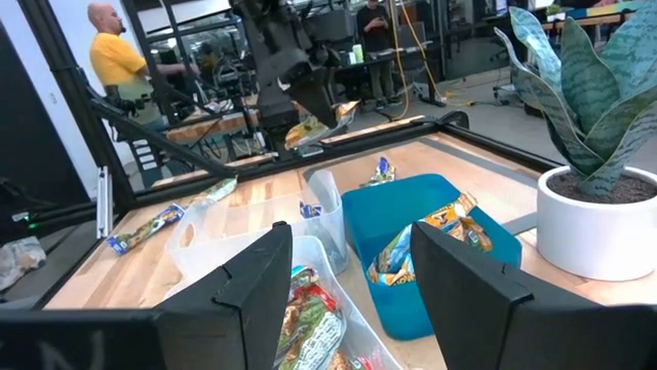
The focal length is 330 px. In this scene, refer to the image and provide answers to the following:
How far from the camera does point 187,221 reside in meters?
0.441

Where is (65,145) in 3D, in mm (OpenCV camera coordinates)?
(-2495, -378, 3150)

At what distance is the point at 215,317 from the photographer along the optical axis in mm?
46

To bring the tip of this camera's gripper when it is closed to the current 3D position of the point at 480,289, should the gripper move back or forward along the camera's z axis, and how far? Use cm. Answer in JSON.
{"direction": "back", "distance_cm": 4.1}

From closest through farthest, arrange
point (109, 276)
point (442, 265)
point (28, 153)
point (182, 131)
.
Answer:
point (442, 265)
point (109, 276)
point (182, 131)
point (28, 153)

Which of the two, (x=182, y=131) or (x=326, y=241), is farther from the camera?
(x=182, y=131)

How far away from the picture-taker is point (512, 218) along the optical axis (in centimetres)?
40.2

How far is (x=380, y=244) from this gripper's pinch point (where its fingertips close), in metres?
0.316

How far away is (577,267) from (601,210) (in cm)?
6.3

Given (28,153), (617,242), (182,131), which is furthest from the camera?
(28,153)

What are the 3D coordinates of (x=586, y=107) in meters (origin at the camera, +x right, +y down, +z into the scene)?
(0.215, -0.064, 0.273)

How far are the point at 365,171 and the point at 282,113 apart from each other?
0.688 ft

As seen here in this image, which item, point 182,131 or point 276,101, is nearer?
point 276,101

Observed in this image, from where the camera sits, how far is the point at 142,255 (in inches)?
20.56

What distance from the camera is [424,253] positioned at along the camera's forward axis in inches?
3.71

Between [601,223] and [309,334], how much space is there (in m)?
0.253

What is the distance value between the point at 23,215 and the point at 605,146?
1007mm

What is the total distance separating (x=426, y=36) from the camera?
4.024m

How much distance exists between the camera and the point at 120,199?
71.6 cm

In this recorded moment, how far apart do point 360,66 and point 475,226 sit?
12.964 ft

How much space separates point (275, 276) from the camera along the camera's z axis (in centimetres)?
7.9

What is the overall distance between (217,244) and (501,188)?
1.287ft

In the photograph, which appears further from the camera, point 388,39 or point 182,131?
point 388,39

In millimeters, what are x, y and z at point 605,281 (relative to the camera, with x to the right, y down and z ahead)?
(242, 84, 288)

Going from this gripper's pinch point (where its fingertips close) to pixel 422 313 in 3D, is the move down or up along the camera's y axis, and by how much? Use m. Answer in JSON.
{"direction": "down", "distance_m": 0.082}

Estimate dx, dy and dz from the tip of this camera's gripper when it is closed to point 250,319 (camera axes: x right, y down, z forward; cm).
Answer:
(-2.5, 0.6, -4.8)

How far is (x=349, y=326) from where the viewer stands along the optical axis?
0.867ft
